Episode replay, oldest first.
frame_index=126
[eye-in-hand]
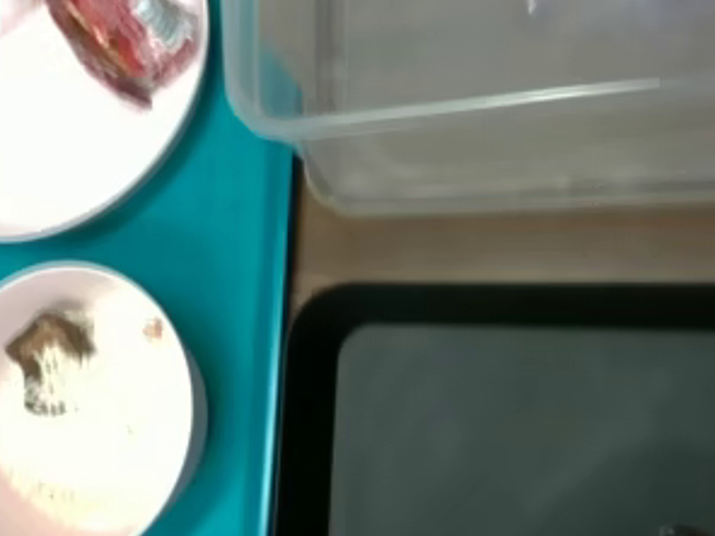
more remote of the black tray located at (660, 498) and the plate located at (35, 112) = The plate
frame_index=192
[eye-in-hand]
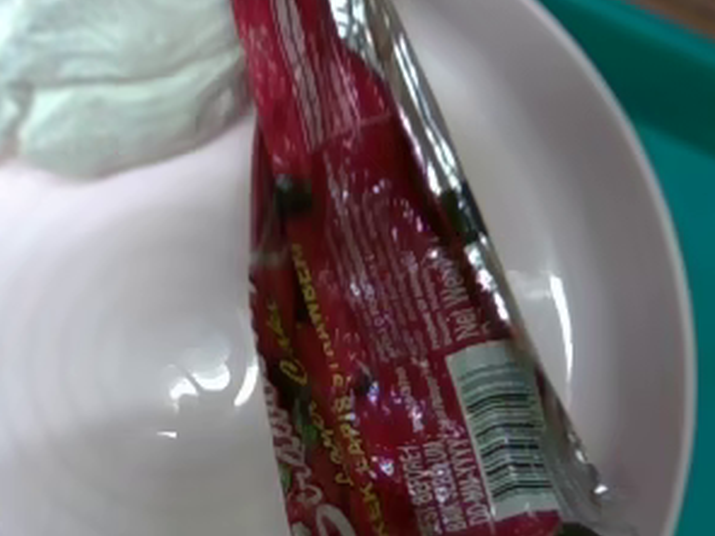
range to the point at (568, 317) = 153 millimetres
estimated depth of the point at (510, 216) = 153 millimetres
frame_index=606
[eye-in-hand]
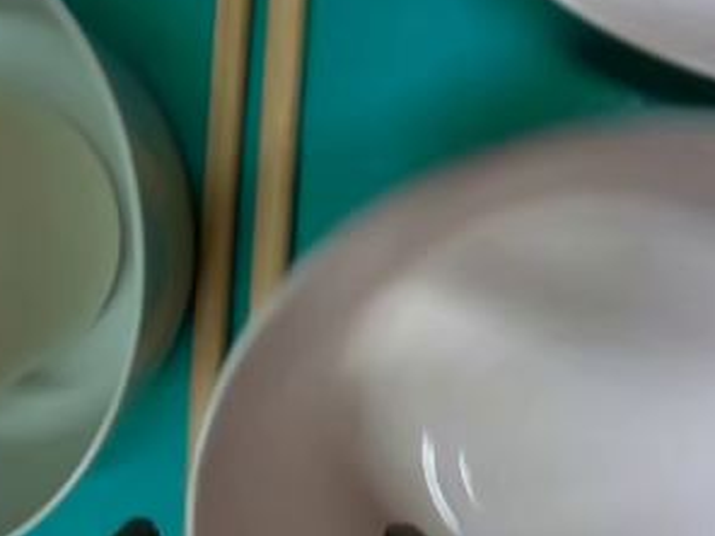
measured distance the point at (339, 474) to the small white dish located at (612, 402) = 49 millimetres
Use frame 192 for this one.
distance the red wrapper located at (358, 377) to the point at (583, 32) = 78 millimetres
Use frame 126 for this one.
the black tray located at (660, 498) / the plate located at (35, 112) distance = 327 millimetres
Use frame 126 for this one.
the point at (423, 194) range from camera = 330 millimetres
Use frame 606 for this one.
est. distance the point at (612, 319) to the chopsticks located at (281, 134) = 70 millimetres
